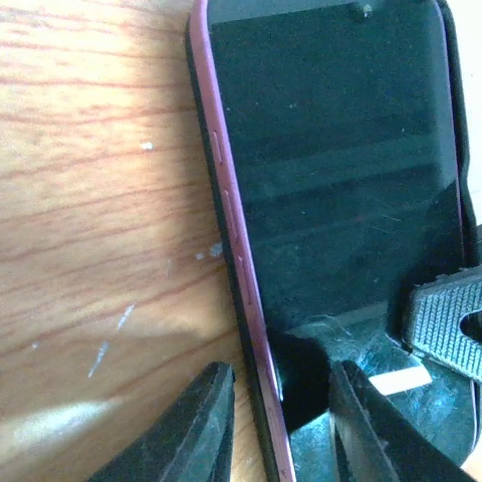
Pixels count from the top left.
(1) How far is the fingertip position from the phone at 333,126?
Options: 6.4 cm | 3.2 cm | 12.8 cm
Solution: 6.4 cm
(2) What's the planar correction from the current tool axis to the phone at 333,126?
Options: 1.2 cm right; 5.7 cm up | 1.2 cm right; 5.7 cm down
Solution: 1.2 cm right; 5.7 cm up
